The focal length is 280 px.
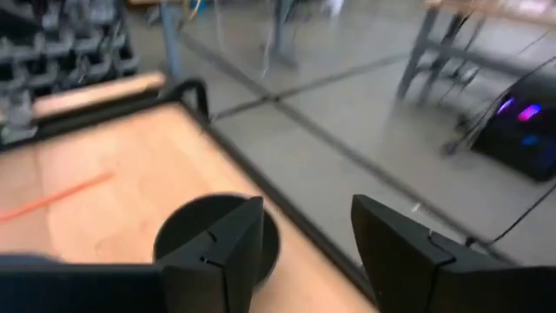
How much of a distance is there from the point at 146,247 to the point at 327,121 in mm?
1967

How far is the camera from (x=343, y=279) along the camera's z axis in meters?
0.38

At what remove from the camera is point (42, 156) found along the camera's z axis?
534 mm

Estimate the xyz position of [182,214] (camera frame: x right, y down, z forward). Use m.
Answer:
(-0.125, 0.072, 0.363)

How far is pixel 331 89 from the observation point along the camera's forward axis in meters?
2.63

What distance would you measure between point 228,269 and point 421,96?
2963mm

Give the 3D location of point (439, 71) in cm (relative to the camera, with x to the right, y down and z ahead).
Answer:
(160.0, -86.7, 278.4)

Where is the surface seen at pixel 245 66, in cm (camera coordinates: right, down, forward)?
(-34.4, -95.5, 291.6)

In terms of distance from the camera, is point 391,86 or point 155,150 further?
point 391,86

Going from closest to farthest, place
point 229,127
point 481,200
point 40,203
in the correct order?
point 40,203 < point 481,200 < point 229,127

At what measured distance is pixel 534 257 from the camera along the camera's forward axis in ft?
4.63

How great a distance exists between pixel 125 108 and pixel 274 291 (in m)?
0.53

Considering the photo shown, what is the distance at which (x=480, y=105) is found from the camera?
100.35 inches

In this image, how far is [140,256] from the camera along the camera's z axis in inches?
15.43

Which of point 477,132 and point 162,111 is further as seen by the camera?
point 477,132

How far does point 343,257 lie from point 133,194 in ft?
1.17

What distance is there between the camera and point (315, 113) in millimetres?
2316

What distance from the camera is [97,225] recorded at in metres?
0.43

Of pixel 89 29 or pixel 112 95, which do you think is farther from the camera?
pixel 89 29

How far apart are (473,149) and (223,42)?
2.82 metres

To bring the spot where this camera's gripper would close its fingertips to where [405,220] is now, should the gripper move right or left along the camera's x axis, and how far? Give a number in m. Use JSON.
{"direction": "right", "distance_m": 0.026}

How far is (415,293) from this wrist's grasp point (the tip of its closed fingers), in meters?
0.05

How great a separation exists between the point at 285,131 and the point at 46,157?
1.64m

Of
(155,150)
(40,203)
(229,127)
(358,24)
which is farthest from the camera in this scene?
(358,24)

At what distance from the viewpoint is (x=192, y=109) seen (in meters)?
0.66

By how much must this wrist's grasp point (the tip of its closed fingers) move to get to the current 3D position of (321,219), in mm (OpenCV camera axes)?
(215, 304, 1387)

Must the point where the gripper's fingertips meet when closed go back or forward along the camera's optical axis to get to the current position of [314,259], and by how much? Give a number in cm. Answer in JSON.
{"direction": "forward", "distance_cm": 29.3}
